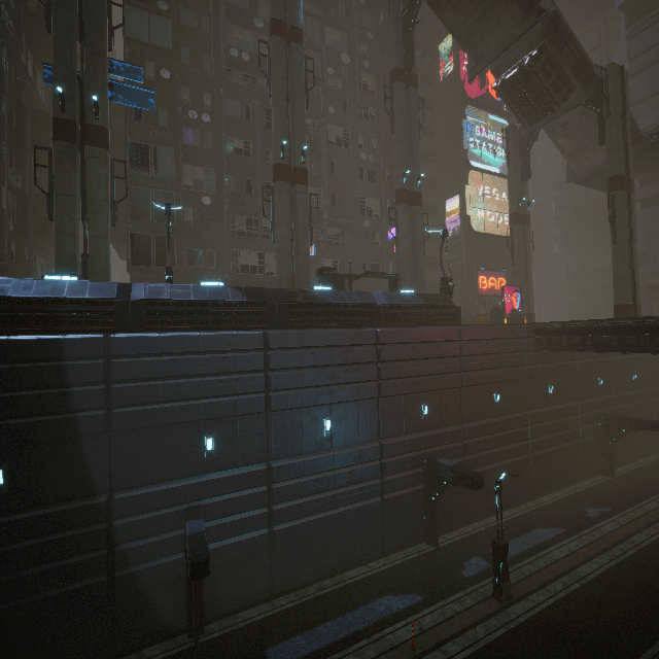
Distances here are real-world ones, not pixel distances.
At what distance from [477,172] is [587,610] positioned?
1440 inches

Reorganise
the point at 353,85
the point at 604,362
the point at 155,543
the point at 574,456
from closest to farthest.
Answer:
1. the point at 155,543
2. the point at 574,456
3. the point at 604,362
4. the point at 353,85

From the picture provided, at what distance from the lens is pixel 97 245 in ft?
52.2

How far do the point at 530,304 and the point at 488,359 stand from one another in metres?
12.7

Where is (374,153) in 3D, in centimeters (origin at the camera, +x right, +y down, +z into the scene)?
(427, -1673, 3139)

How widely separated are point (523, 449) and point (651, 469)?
1443 cm

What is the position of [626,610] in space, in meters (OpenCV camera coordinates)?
(12.19, 11.51, 13.52)

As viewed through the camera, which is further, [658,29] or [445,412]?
[658,29]

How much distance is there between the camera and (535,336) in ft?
75.9

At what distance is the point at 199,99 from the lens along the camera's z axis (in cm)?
2470

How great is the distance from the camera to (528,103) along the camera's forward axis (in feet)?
83.3

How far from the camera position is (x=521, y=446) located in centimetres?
2206

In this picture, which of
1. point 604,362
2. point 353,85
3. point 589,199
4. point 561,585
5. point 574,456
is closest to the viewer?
point 561,585

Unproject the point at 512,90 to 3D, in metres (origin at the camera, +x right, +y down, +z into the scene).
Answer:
(13.93, -18.24, 25.11)

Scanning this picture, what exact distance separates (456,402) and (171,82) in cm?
2832

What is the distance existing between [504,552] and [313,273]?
72.1ft

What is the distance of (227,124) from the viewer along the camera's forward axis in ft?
83.8

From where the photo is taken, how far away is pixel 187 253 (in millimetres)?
24109

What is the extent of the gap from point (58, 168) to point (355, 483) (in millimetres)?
20710

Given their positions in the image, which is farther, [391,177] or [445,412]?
[391,177]

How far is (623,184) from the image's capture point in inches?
904

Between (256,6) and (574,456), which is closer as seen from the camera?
(574,456)

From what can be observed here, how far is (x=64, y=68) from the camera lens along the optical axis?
15570 millimetres
